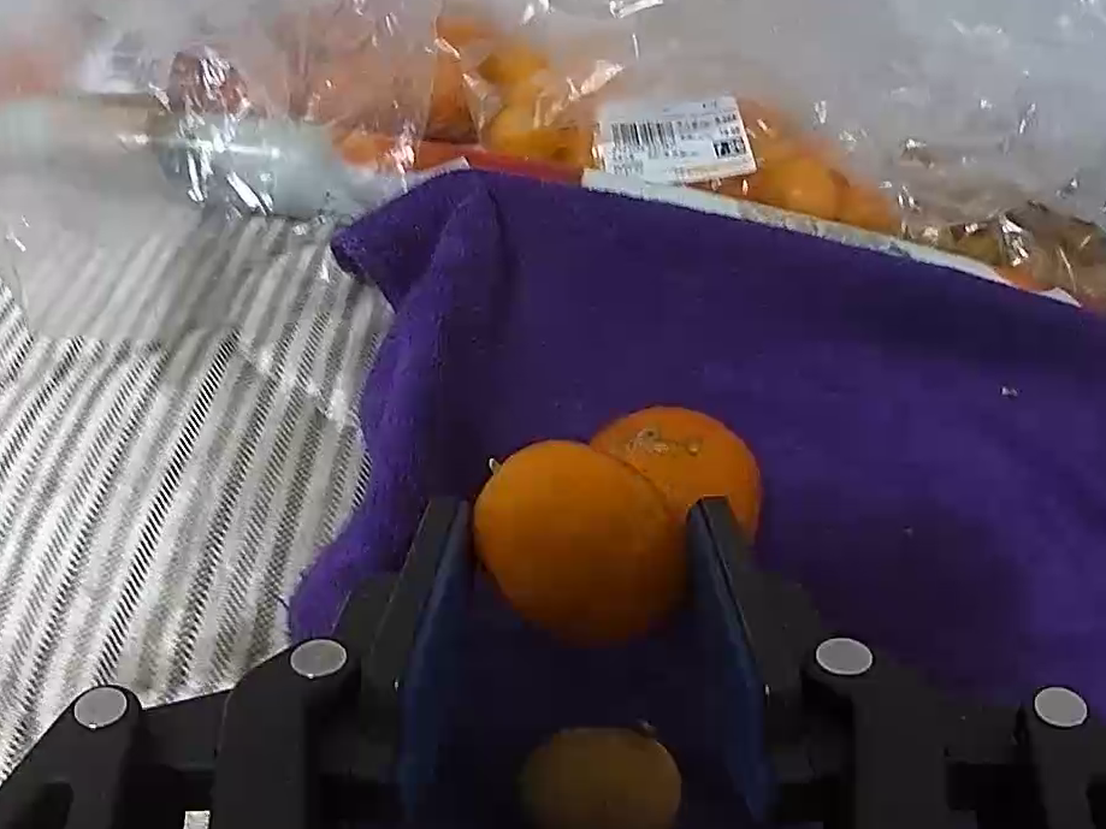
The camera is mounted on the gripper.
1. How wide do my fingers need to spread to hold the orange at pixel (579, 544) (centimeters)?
About 2.9 cm.
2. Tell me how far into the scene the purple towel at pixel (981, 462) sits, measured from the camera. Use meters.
About 0.213 m.
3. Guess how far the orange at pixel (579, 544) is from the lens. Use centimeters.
About 11.0 cm.
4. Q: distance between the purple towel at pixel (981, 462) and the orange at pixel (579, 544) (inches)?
About 6.6 in.
